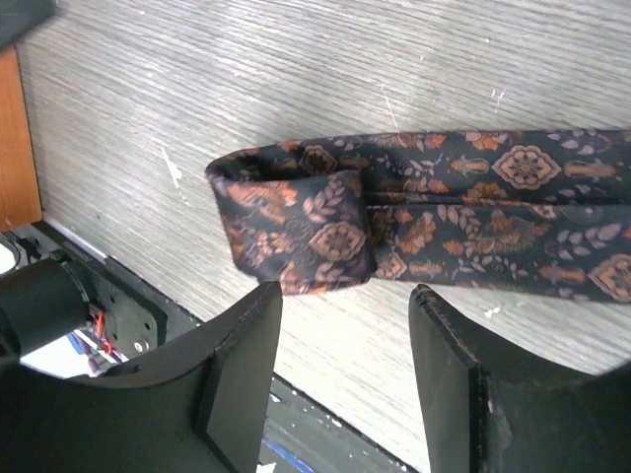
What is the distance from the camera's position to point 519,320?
0.16m

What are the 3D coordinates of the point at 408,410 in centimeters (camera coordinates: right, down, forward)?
(4.9, 9.0, 21.6)

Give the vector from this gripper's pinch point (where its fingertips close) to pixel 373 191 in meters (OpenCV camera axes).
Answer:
(0.015, -0.039, 0.032)

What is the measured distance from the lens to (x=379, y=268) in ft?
0.61

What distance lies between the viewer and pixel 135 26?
0.764 feet

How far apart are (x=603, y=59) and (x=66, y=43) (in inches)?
11.40

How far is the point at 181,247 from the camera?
0.28 metres

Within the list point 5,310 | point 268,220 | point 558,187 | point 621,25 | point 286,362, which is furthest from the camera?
point 5,310

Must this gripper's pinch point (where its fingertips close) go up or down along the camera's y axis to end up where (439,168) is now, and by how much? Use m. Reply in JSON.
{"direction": "up", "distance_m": 0.046}

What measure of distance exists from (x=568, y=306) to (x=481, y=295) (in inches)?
1.27

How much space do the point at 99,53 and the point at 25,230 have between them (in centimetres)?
20.2

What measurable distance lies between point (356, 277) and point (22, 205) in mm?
318

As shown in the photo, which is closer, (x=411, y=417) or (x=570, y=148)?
(x=570, y=148)

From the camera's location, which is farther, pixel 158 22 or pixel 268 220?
pixel 158 22

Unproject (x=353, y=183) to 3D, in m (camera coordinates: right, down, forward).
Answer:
(0.015, -0.020, 0.159)

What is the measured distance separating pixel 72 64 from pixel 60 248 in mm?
154

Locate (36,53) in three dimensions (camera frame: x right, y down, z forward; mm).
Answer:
(-182, -120, 296)

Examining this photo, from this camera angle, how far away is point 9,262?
0.44m

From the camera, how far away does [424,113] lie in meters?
0.16

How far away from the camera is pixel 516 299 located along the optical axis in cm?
16.2

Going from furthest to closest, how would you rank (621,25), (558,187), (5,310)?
(5,310) > (558,187) > (621,25)

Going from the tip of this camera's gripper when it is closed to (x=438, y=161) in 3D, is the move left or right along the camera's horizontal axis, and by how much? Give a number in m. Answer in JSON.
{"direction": "right", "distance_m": 0.037}

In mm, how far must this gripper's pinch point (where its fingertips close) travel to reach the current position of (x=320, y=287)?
21

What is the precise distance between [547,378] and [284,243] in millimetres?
117

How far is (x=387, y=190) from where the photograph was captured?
0.581ft

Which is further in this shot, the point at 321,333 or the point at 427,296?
the point at 321,333

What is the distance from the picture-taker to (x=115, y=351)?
1.225ft
